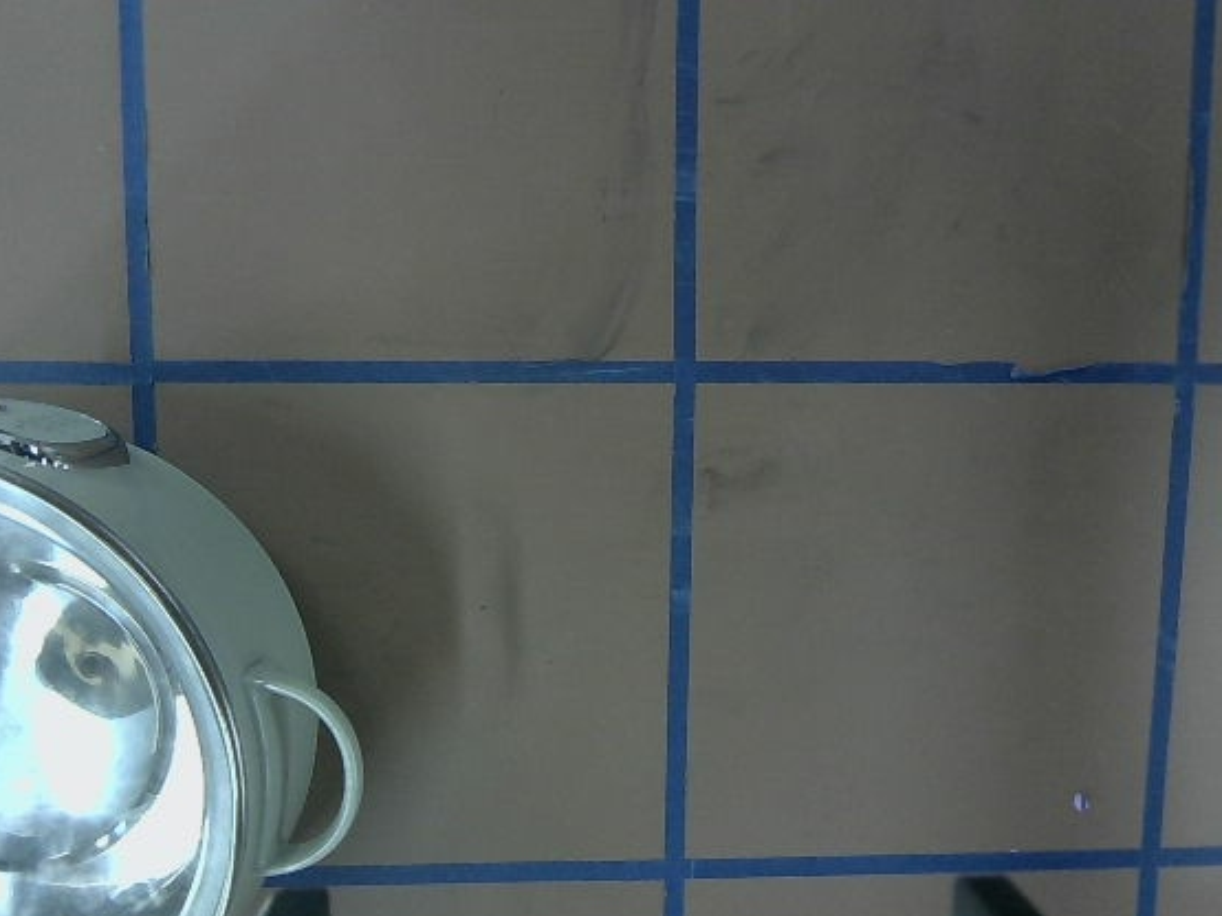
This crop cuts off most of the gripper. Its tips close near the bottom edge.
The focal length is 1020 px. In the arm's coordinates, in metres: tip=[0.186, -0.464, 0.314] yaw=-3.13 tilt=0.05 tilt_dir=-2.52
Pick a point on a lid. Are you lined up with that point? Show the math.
Lid: at (40, 758)
Where the gripper would land: (560, 607)
Error right in the image ≈ -0.219 m
Error up in the image ≈ -0.052 m
Image right, in the arm's axes = (cos(yaw), sin(yaw)) = (cos(-3.13), sin(-3.13)) = (-1.000, -0.012)
Image up, in the arm's axes = (-sin(yaw), cos(yaw)) = (0.012, -1.000)
Move = error right · image right + error up · image up = -0.219 · (-1.000, -0.012) + (-0.052) · (0.012, -1.000) = (0.218, 0.055) m
Target = tip + move = (0.186, -0.464) + (0.218, 0.055) = (0.404, -0.409) m
Distance to move = √(0.218² + 0.055²) = 0.225 m
Lined up (within 0.02 m)? 0.225 ≥ 0.02, so no
